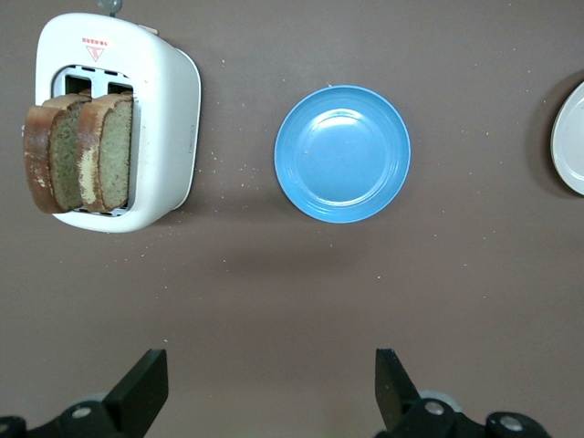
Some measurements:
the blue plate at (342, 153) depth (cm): 53.2
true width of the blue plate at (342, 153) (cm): 19.7
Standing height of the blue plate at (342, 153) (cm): 2.2
